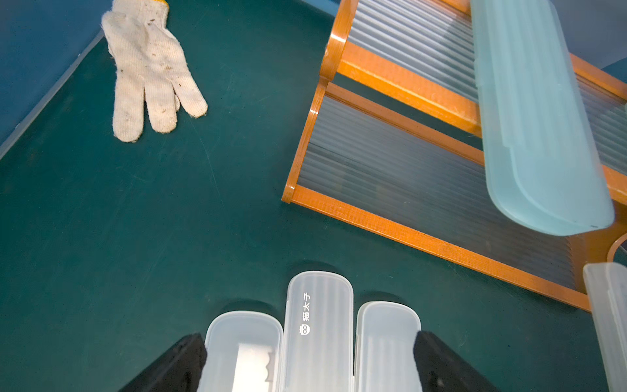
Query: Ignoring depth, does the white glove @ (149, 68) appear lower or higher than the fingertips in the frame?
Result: higher
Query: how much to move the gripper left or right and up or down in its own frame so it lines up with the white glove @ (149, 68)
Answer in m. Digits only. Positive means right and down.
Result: [-0.197, -0.114]
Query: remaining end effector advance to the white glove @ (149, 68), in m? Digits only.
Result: 0.253
